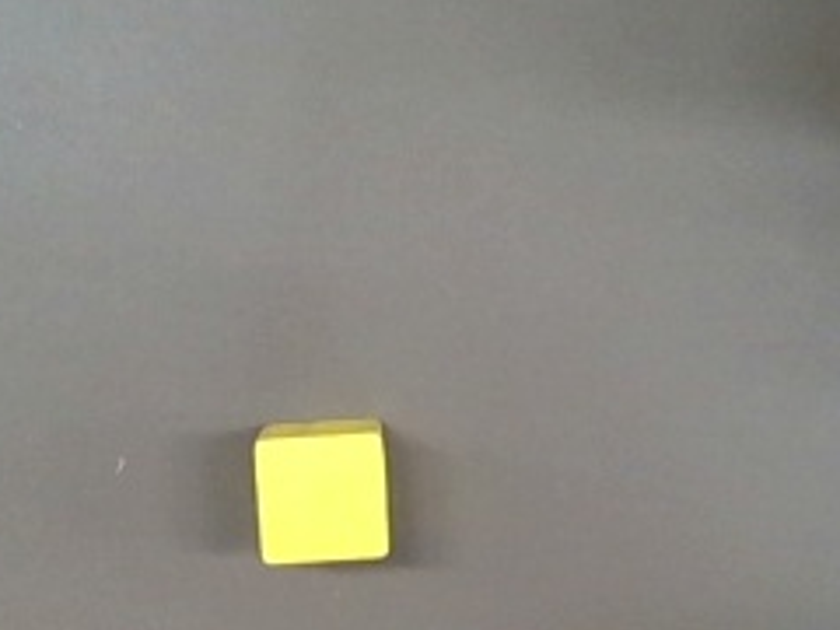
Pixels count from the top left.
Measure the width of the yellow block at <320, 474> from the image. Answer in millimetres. 49
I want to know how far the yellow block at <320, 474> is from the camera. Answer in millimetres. 518
